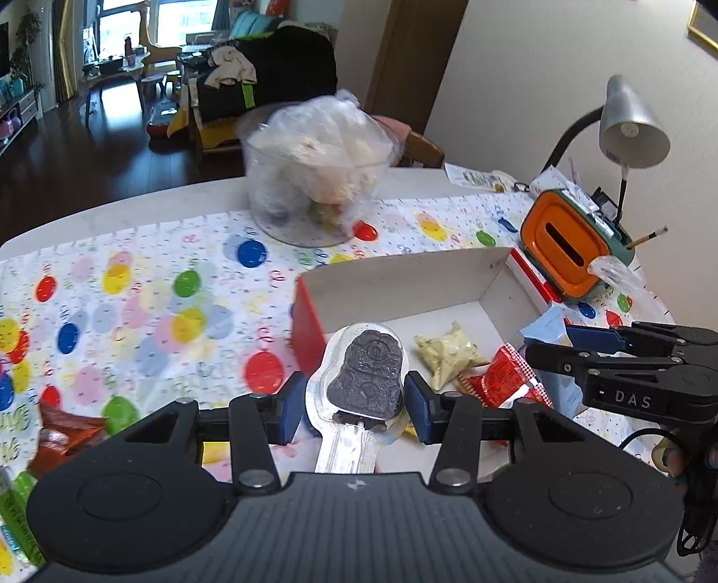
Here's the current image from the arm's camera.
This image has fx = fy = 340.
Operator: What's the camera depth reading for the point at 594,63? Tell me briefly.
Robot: It's roughly 52.5 cm from the lens.
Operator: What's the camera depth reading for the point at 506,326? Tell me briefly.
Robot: It's roughly 42.7 cm from the lens.
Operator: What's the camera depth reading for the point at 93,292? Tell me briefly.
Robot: It's roughly 34.8 cm from the lens.
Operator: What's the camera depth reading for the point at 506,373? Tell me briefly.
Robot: It's roughly 35.6 cm from the lens.
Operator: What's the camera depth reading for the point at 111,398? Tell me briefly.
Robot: It's roughly 27.6 cm from the lens.
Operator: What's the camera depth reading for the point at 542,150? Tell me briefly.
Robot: It's roughly 77.3 cm from the lens.
